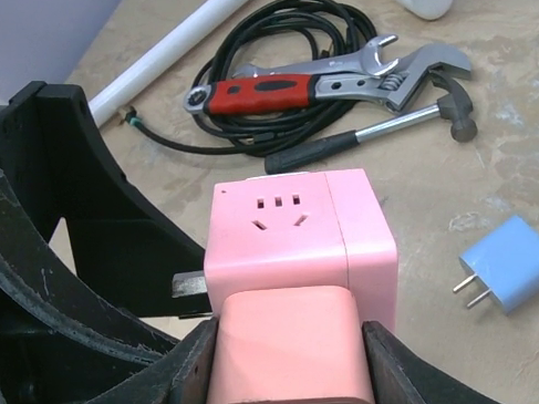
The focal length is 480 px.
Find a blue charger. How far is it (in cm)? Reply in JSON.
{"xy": [512, 260], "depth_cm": 27.4}
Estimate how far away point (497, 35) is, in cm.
37.1
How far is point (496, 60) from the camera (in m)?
0.363
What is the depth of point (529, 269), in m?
0.268
